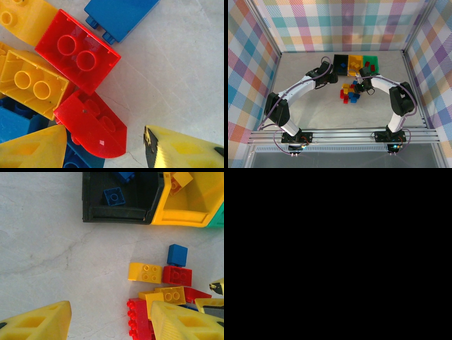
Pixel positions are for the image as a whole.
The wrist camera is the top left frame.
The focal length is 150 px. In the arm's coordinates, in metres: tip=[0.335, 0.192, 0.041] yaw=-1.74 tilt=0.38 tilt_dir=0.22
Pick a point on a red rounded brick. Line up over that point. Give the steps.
Red rounded brick: pixel (92, 127)
Going straight down, the gripper lands at: (104, 133)
Error right in the picture ≈ -0.007 m
Error up in the picture ≈ 0.004 m
Picture right, in the arm's axes = (cos(yaw), sin(yaw)) = (cos(-1.74), sin(-1.74)) = (-0.168, -0.986)
Picture up, in the arm's axes = (-sin(yaw), cos(yaw)) = (0.986, -0.168)
Move = error right × picture right + error up × picture up = -0.007 × (-0.168, -0.986) + 0.004 × (0.986, -0.168) = (0.005, 0.006) m
Goal = tip + move = (0.335, 0.192) + (0.005, 0.006) = (0.340, 0.198) m
Distance to move = √(0.005² + 0.006²) = 0.008 m
Lined up before the move (within 0.02 m)? 0.008 < 0.02, so yes
